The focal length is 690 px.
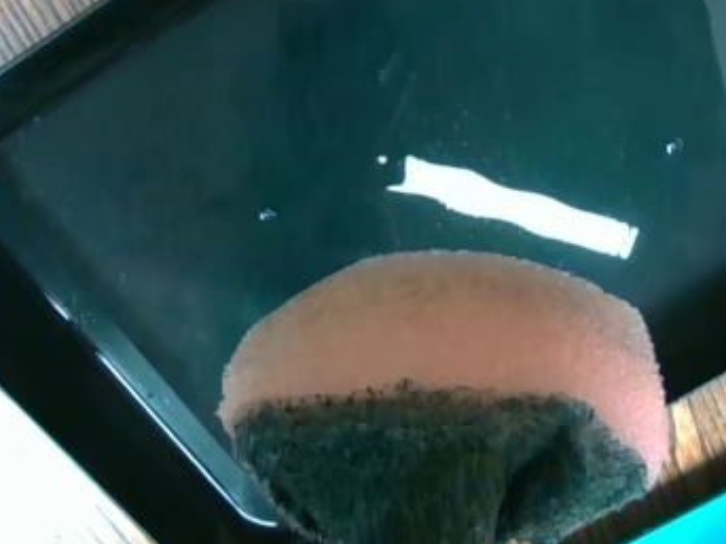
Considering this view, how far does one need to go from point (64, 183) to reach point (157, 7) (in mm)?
64

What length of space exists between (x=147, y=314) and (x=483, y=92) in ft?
0.437

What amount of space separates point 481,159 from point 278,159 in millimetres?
65

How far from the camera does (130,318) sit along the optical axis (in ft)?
0.781

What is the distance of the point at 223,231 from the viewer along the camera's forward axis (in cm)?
22.9

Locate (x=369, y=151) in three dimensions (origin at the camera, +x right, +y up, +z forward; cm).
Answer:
(0.2, 3.8, 22.3)

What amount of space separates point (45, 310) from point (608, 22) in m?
0.203

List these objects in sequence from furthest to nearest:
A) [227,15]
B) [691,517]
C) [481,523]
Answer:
[691,517], [227,15], [481,523]

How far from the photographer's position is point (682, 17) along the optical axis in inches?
8.34

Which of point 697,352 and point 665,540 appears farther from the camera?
point 665,540

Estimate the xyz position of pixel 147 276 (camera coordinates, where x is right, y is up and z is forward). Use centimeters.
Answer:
(-7.1, -0.2, 23.3)

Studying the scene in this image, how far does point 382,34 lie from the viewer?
211 mm

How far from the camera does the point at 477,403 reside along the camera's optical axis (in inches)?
2.81

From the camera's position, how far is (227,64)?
21.2 centimetres

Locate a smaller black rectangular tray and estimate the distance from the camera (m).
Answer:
(17, 320), 0.222 m

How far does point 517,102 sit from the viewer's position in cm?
21.9

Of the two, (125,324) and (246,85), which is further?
(125,324)

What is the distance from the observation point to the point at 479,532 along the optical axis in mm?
73
